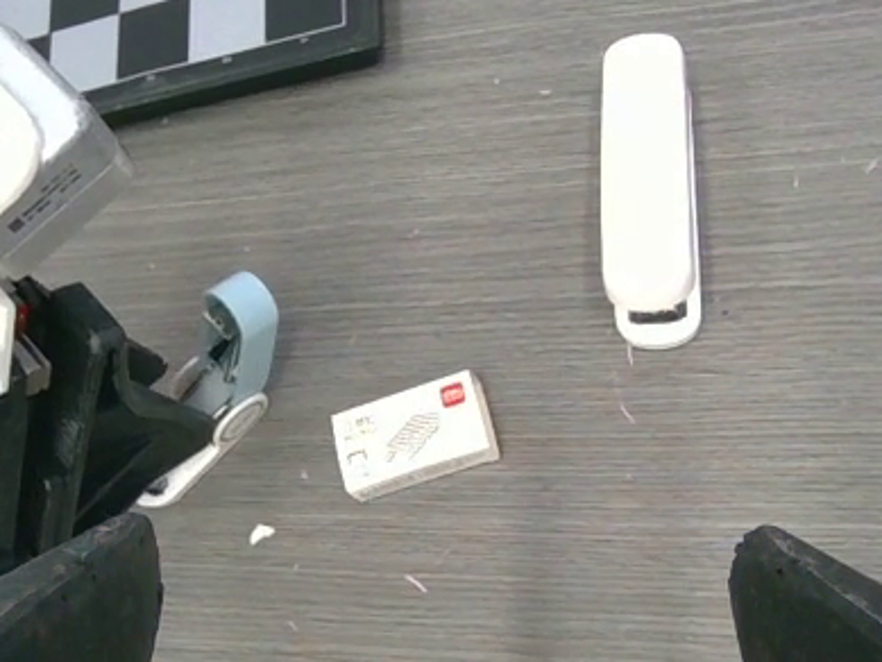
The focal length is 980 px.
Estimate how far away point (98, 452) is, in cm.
29.5
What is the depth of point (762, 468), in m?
0.33
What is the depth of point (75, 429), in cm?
26.0
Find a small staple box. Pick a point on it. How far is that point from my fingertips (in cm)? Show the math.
Where the fingertips would meet: at (442, 548), depth ≈ 14.9 cm
Small staple box: at (411, 438), depth ≈ 34.3 cm
Ahead = object depth - fingertip depth = 34.3 - 14.9 = 19.4 cm
Right of the fingertips ≈ -1.5 cm
Down from the fingertips ≈ -1.5 cm
Total distance = √(ahead² + right² + down²) = √(19.4² + (-1.5)² + (-1.5)²) = 19.5 cm
